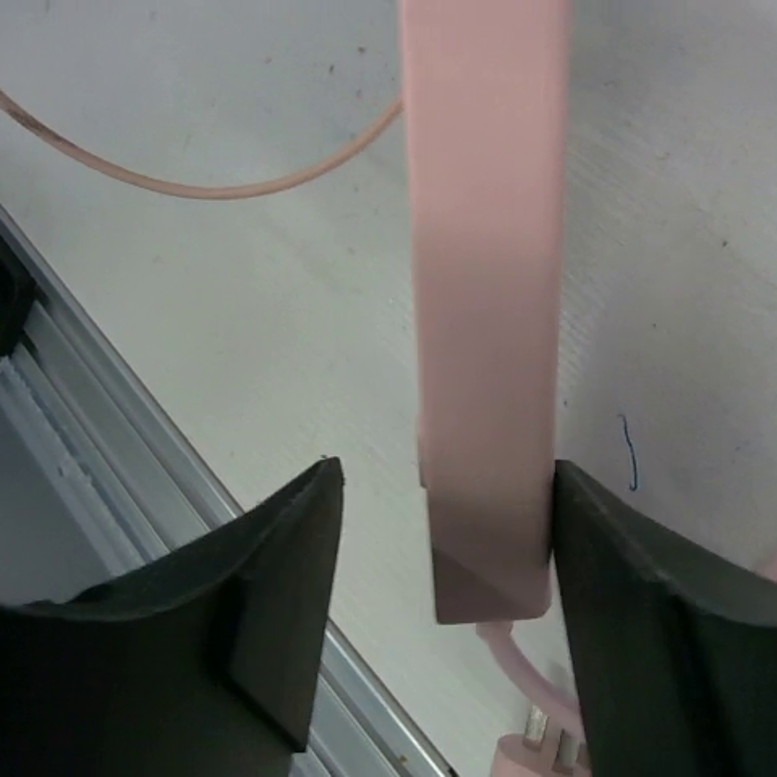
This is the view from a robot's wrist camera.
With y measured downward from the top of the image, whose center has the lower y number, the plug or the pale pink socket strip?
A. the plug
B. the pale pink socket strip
B
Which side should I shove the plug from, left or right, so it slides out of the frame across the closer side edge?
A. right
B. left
B
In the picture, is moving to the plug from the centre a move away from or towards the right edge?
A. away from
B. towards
B
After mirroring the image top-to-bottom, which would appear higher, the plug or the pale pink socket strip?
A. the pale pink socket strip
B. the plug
B
